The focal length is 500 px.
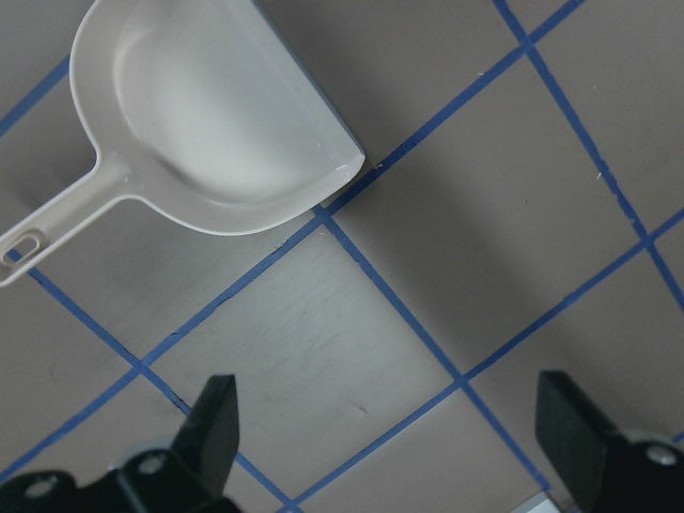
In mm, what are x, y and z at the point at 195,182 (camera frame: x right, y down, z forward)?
(-138, -65, 443)

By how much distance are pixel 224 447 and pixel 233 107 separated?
35.4 centimetres

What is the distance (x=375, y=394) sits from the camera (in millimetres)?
531

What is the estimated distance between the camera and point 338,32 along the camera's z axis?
0.423 metres

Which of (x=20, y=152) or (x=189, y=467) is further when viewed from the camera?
(x=20, y=152)

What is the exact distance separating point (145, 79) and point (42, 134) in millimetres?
102

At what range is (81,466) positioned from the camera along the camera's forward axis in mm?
522

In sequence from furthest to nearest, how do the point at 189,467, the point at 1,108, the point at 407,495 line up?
the point at 407,495
the point at 1,108
the point at 189,467

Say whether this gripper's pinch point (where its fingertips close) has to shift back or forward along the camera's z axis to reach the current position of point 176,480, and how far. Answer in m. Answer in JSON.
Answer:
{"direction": "back", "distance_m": 0.070}

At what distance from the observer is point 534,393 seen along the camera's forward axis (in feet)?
1.804

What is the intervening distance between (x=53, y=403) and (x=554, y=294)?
518 mm

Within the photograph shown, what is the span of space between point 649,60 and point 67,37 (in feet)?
1.659

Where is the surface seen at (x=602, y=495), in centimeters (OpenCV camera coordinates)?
(4.0, 3.8, 8.0)

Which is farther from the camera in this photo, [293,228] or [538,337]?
[538,337]

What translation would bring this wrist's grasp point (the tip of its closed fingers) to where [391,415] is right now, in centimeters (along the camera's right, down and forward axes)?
(3.3, 13.4, 38.1)

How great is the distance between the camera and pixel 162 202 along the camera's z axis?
0.397 metres

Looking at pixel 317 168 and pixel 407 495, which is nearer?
pixel 317 168

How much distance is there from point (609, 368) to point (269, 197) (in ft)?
1.352

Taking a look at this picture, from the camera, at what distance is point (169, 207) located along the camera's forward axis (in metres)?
0.396

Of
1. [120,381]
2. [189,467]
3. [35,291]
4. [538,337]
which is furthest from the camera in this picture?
[538,337]

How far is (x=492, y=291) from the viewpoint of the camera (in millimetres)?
508

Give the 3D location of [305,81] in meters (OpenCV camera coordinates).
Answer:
(-0.039, -0.148, 0.427)

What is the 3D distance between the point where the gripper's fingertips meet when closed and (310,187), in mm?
310

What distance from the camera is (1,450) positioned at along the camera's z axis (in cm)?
50.8

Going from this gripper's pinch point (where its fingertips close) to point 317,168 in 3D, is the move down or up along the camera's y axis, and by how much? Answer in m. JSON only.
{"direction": "up", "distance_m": 0.117}

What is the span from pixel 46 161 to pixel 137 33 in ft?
0.447

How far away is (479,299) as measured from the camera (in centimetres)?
51.0
